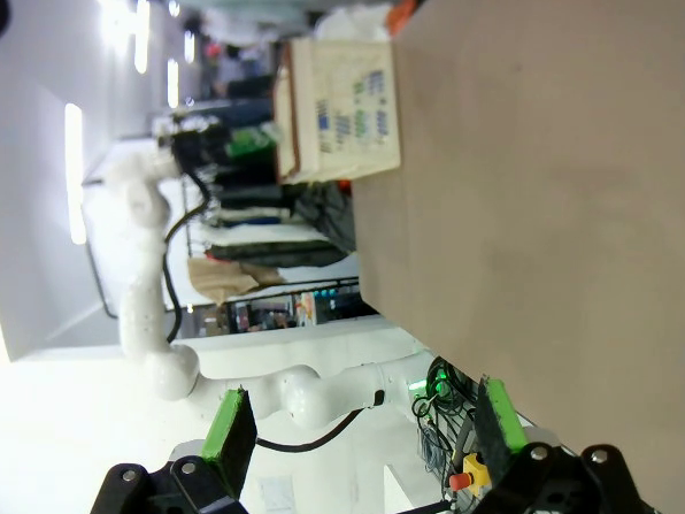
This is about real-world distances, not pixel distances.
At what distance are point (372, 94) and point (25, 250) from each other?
2278 mm

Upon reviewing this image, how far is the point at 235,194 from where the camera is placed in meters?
1.841

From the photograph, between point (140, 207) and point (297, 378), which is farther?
point (297, 378)

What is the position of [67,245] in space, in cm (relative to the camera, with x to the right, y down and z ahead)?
(-183.9, -8.3, 240.0)

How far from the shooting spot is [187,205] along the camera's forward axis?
187.0cm

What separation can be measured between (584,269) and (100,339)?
2615 mm

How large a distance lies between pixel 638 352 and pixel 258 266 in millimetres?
1671

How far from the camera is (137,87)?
3.596 metres

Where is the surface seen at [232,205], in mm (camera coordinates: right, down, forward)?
(-496, -234, 1851)

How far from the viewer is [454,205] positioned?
60.7 cm

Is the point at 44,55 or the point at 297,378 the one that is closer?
the point at 297,378

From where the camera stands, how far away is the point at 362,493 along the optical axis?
77.83 inches

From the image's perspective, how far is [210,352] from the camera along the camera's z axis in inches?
70.70

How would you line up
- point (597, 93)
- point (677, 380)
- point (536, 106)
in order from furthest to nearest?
1. point (536, 106)
2. point (597, 93)
3. point (677, 380)

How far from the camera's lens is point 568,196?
14.70 inches

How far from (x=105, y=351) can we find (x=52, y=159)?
156.2 centimetres

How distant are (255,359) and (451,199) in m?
1.442

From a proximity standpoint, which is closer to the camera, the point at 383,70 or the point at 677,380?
the point at 677,380

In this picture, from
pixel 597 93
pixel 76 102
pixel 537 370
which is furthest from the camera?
pixel 76 102

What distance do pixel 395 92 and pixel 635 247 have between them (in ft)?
1.871

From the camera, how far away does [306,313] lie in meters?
2.755

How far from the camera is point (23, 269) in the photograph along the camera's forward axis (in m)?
1.905

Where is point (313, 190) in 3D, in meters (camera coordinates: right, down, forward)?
(-0.126, -0.285, 1.785)
